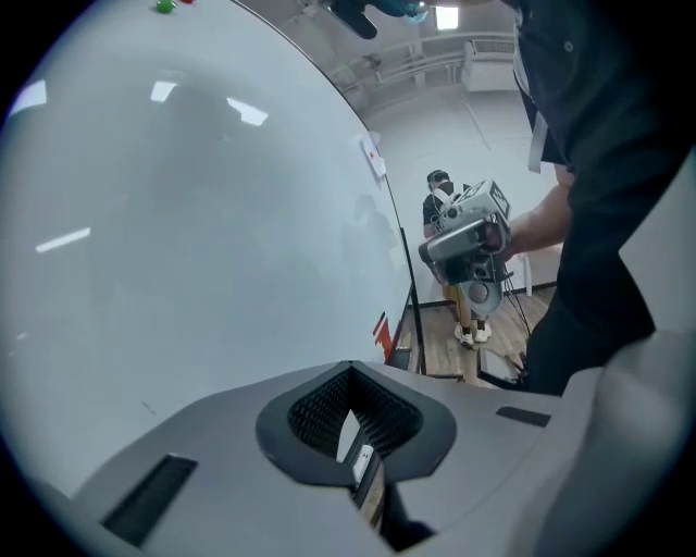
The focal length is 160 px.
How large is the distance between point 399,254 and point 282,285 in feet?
2.052

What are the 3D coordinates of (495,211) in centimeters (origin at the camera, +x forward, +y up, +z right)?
(18.3, 9.9, 21.6)

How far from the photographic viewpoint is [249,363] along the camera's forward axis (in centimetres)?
9.9

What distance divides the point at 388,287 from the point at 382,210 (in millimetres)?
279

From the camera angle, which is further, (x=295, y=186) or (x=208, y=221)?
(x=295, y=186)

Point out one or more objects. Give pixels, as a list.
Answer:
- person [430, 212]

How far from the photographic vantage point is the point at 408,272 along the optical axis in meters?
0.812

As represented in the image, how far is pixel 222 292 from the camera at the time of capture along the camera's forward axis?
0.092 meters

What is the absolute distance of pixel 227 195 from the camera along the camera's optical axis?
0.099m

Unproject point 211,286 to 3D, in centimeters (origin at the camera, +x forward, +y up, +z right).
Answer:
(8.6, -0.5, -8.6)

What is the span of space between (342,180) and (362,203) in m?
0.095

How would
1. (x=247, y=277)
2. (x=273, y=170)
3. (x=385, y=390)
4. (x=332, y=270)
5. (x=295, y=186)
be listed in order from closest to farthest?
(x=385, y=390), (x=247, y=277), (x=273, y=170), (x=295, y=186), (x=332, y=270)

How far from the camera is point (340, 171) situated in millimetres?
290

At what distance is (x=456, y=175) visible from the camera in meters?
1.657

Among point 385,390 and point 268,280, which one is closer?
point 385,390

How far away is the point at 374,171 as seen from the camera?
1.889 ft

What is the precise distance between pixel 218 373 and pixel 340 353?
0.146m

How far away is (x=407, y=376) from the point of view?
82mm
